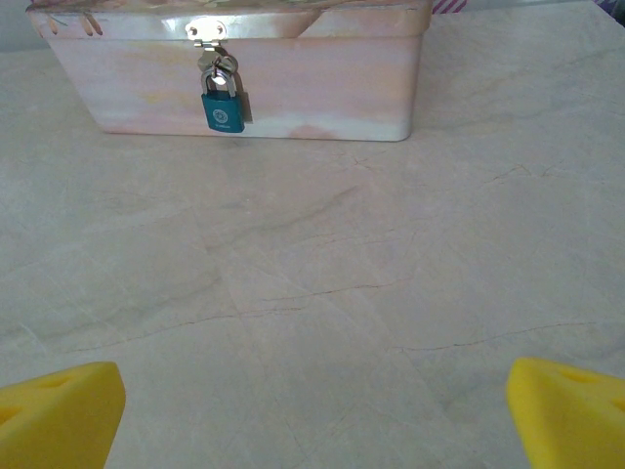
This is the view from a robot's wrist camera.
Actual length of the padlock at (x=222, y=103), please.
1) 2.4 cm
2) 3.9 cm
2

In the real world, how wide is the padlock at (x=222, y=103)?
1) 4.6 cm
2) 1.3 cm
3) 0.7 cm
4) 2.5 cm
4

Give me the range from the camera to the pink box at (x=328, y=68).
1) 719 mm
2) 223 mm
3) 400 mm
2

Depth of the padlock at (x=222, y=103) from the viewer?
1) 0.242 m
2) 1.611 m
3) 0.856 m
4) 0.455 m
1

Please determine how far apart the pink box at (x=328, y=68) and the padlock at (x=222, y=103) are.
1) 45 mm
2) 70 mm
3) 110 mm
2

